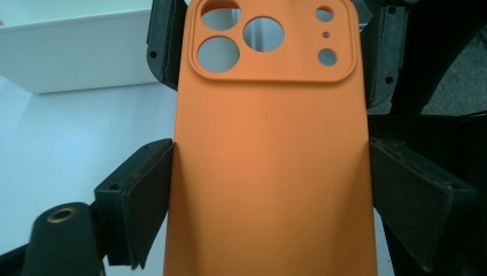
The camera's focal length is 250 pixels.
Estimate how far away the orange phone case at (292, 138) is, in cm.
8.8
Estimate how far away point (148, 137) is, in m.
0.256
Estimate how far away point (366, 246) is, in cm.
8.0
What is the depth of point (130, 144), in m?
0.255
